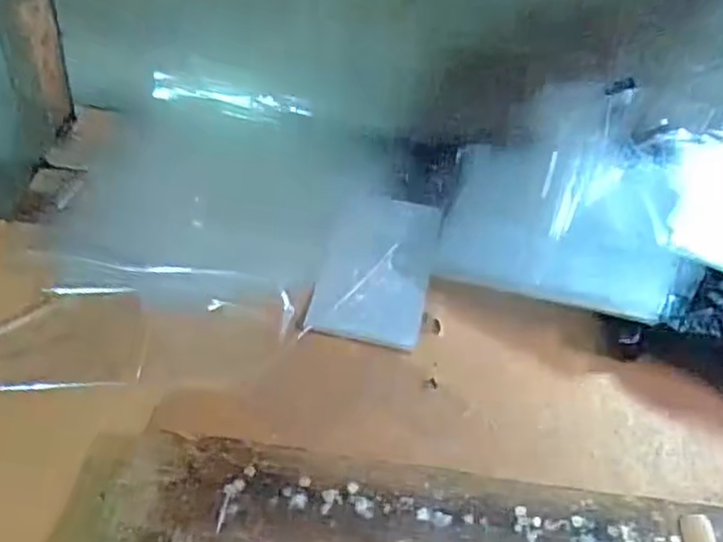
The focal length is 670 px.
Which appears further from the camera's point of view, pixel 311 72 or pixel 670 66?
pixel 311 72

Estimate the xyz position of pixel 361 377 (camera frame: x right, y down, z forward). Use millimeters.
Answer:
(0, 102, 640)

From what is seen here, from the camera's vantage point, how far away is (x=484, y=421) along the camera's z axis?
61.1 centimetres

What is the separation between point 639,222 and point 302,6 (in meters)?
0.438

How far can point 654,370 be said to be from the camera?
0.638 meters

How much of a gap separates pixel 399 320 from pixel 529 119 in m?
0.272

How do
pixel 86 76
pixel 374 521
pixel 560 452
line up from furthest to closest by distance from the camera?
1. pixel 86 76
2. pixel 560 452
3. pixel 374 521

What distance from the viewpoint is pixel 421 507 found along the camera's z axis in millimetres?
536

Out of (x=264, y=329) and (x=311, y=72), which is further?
(x=311, y=72)

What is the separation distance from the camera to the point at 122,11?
0.770 metres

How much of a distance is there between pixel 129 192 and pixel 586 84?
561 mm

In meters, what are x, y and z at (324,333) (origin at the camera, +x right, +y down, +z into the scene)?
(-0.035, 0.061, 0.654)

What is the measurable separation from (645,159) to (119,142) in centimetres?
61.9

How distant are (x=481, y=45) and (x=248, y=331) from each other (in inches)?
15.10

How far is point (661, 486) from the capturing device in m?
0.585

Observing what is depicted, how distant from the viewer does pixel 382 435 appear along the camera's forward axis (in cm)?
60.5

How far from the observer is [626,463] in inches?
23.47

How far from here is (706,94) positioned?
27.52 inches

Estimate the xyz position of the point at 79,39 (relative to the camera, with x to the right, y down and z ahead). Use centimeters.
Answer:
(-32.2, -26.5, 77.4)

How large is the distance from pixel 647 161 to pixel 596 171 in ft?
0.173

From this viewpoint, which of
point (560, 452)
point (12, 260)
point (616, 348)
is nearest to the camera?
point (560, 452)

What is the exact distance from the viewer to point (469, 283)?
2.230 feet
